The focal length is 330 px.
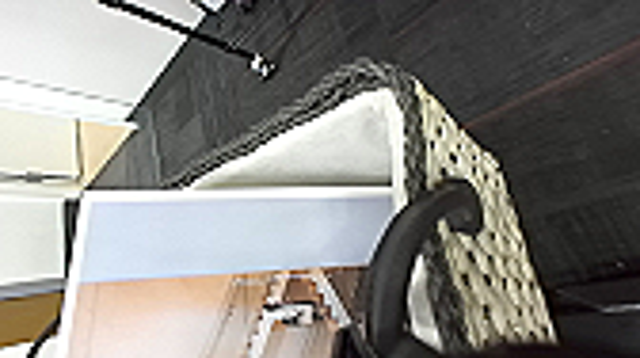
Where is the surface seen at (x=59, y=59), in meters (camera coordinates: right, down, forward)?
(-1.134, -0.554, 1.489)

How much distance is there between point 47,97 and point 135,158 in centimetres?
59.1

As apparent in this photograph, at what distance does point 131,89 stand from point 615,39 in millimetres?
1943

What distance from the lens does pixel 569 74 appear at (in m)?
0.667

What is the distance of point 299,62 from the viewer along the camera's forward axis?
3.890 ft

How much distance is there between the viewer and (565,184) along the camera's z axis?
66.4cm

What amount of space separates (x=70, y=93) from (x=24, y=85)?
179 millimetres

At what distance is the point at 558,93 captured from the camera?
2.229ft

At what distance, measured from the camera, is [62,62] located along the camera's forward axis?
1.516 metres

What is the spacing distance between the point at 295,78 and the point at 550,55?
762 mm

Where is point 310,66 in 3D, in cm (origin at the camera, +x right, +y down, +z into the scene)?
(-0.1, -39.9, 115.0)

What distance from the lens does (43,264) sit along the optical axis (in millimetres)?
2627

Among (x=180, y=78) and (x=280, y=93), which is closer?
(x=280, y=93)

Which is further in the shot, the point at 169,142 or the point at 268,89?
the point at 169,142

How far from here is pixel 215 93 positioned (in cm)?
154.8

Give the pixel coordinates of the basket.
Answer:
(478, 272)

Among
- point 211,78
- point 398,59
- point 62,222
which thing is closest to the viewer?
point 398,59

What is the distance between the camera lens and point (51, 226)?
8.902ft
